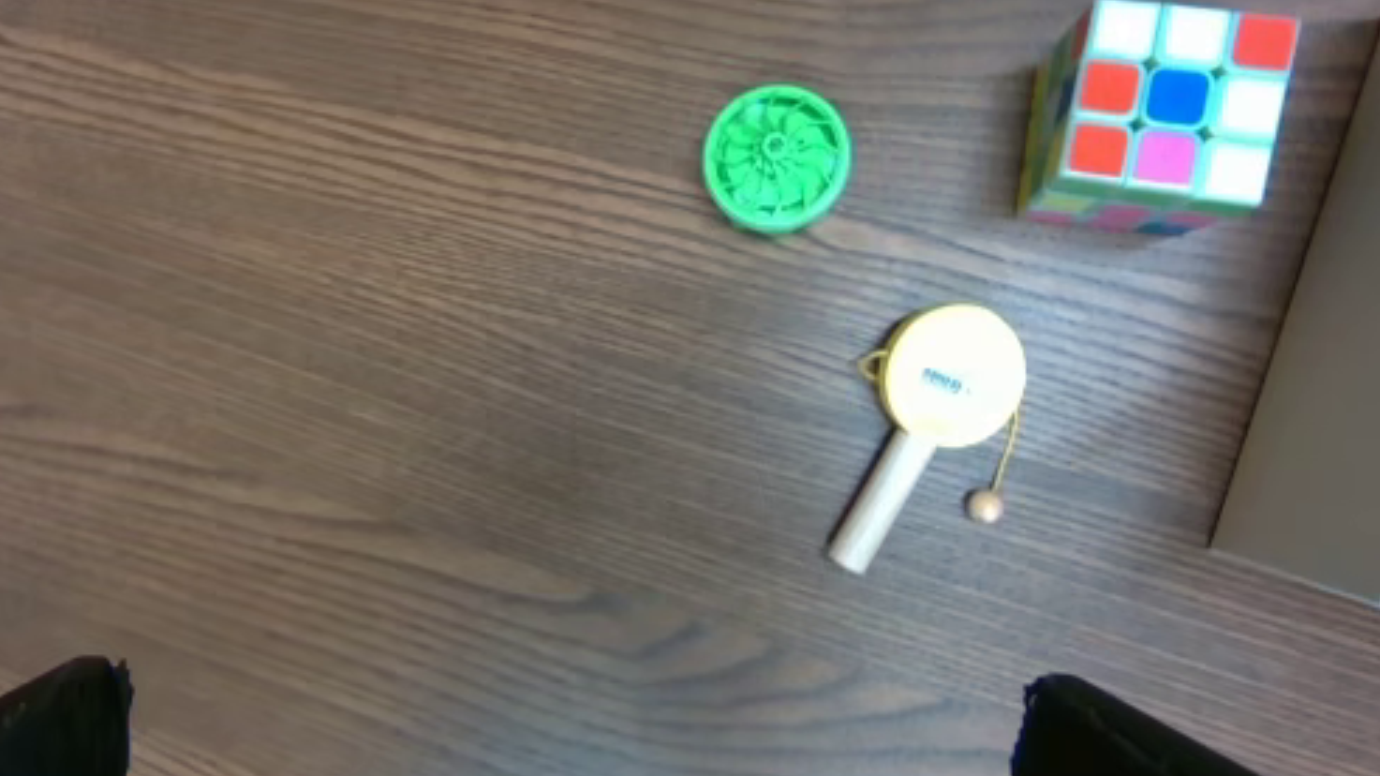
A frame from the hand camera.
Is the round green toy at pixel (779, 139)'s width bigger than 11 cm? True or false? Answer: false
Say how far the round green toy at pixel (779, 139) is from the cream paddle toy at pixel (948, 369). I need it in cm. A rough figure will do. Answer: 10 cm
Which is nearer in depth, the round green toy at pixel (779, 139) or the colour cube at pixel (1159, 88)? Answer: the colour cube
